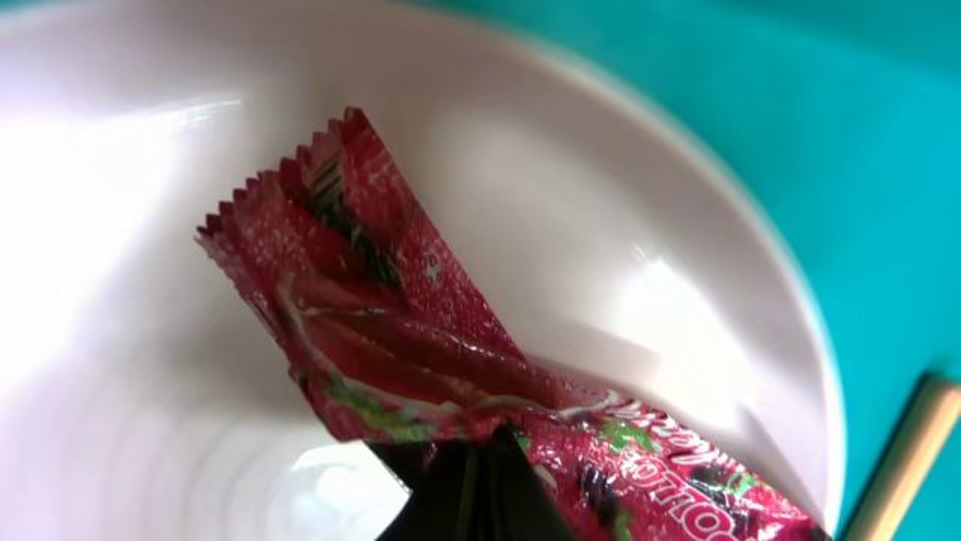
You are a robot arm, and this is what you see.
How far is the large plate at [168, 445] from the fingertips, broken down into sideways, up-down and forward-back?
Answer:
left 64 mm, down 4 mm, forward 3 mm
